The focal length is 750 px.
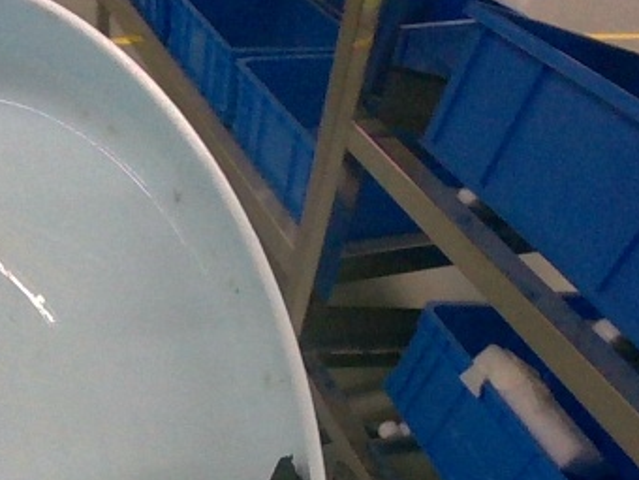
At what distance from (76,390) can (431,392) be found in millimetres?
1007

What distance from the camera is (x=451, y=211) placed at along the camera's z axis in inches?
33.41

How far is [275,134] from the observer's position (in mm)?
1364

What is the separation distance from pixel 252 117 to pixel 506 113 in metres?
0.691

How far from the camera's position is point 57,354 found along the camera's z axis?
0.393 feet

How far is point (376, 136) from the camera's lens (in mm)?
965

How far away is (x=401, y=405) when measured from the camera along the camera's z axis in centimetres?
114.3

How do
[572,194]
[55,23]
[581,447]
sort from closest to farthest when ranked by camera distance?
[55,23]
[572,194]
[581,447]

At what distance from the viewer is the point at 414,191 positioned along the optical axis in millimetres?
883

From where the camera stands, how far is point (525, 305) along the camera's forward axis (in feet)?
2.411

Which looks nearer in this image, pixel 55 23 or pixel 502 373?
pixel 55 23

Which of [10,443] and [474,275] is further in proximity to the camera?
[474,275]

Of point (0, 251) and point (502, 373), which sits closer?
point (0, 251)

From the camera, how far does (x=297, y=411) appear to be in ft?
0.292

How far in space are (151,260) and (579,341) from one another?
64.4cm

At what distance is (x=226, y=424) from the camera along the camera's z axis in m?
0.103

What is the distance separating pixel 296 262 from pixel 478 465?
43.0 cm

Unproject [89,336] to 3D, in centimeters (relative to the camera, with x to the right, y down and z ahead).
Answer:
(-3.7, 1.5, 11.8)

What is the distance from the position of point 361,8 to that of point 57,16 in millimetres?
923

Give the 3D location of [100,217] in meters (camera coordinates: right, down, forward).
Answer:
(-0.035, -0.004, 0.119)

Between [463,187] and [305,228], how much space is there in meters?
0.310

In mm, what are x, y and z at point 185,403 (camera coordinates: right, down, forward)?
(-20, 24, 110)

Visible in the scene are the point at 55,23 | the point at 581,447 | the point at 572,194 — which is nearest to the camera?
the point at 55,23
